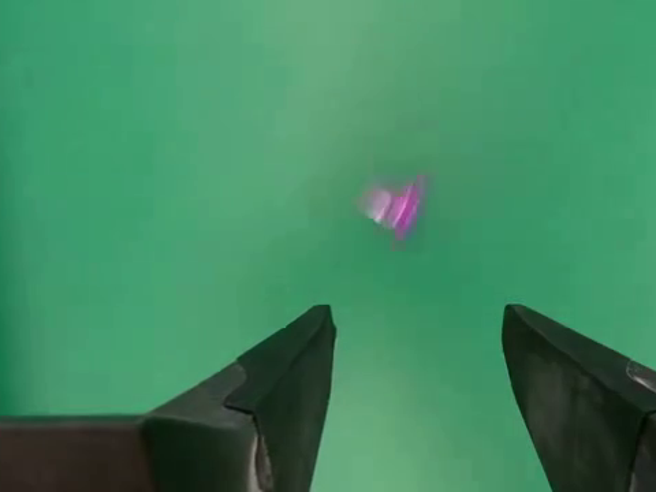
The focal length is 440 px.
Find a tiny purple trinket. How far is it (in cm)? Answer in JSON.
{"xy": [390, 205], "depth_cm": 15.4}
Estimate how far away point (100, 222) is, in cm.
15.2
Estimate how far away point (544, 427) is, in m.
0.085
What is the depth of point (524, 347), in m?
0.092
